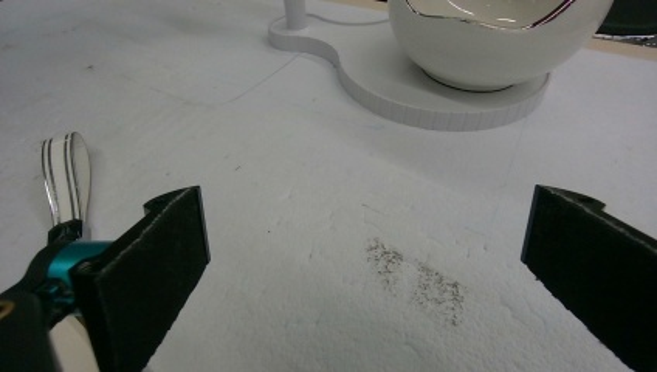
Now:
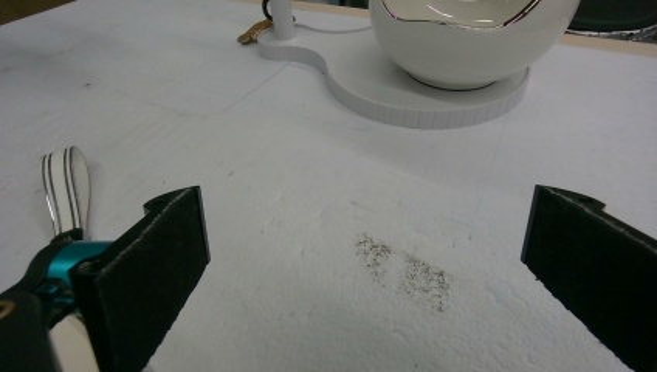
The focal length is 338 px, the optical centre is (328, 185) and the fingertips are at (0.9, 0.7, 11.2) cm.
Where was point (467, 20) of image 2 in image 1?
[489, 19]
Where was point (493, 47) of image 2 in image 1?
[516, 48]
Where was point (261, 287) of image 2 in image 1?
[267, 291]
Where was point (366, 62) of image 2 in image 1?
[381, 57]
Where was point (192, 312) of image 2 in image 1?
[195, 314]
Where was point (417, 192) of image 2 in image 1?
[431, 197]
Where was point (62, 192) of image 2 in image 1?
[61, 180]
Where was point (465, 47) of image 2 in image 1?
[488, 47]
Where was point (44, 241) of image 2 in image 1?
[41, 230]
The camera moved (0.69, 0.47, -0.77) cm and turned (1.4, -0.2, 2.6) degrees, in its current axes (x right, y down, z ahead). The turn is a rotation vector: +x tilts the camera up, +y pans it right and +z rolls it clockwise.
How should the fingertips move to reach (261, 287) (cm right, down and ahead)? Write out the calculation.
Match in image 1: (267, 291)
Lens distortion: small
Without the rotation = (267, 291) rotated by (-1.4, 0.2, -2.6) degrees = (273, 303)
Shift in y = 303 - 287 = 16 px
Pixels from centre = 303 - 185 = 118 px
Depth = (focal length · move down - pixels from centre · move ahead) / shift = (338 · 0.47 - 118 · (-0.77)) / 16 = (158.86 - (-90.86)) / 16 = 249.72 / 16 = 15.6 cm
Right of the camera = (x - centre x) · depth / focal length = (261 - 328) · 15.6 / 338 = -3.1 cm
Down from the camera = (y - centre y) · depth / focal length = (287 - 185) · 15.6 / 338 = 4.7 cm
From the fingertips = (right, down, depth) - fingertips = (-3.1, 4.7, 15.6) - (0.9, 0.7, 11.2) = (-4.0, 4.0, 4.4) cm
Would closing now pinch that exact spot? no
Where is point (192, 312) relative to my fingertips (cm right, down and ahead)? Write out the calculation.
Match in image 1: (195, 314)
Lens distortion: small
Without the rotation = (195, 314) rotated by (-1.4, 0.2, -2.6) degrees = (201, 329)
Shift in y = 329 - 312 = 17 px
Pixels from centre = 329 - 185 = 144 px
Depth = (focal length · move down - pixels from centre · move ahead) / shift = (338 · 0.47 - 144 · (-0.77)) / 17 = (158.86 - (-110.88)) / 17 = 269.74 / 17 = 15.9 cm
Right of the camera = (x - centre x) · depth / focal length = (192 - 328) · 15.9 / 338 = -6.4 cm
Down from the camera = (y - centre y) · depth / focal length = (312 - 185) · 15.9 / 338 = 6.0 cm
From the fingertips = (right, down, depth) - fingertips = (-6.4, 6.0, 15.9) - (0.9, 0.7, 11.2) = (-7.3, 5.3, 4.7) cm
Would closing now pinch that exact spot? no
